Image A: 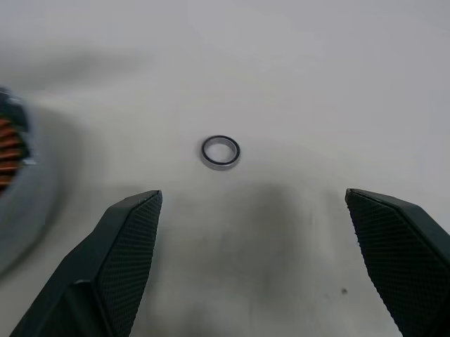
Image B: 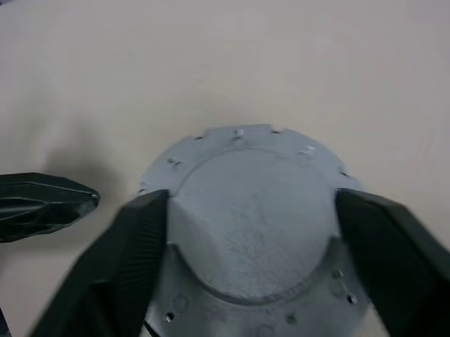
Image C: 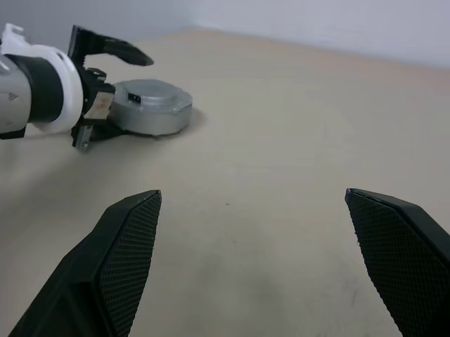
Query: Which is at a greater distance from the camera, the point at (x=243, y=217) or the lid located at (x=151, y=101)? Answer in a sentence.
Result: The lid located at (x=151, y=101) sits farther back.
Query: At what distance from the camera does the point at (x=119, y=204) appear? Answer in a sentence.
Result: It's about 8.0 centimeters away.
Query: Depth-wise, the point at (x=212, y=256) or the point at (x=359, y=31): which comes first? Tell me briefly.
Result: the point at (x=212, y=256)
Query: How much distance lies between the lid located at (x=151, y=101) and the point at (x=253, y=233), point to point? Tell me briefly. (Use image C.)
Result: Roughly 17.1 centimeters.
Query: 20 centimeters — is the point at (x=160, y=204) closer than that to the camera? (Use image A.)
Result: Yes
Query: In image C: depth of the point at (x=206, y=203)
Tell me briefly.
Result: Looks like 21.8 centimeters.
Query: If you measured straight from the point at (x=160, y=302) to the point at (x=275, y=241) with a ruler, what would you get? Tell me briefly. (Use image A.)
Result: Straight line: 5.0 centimeters.
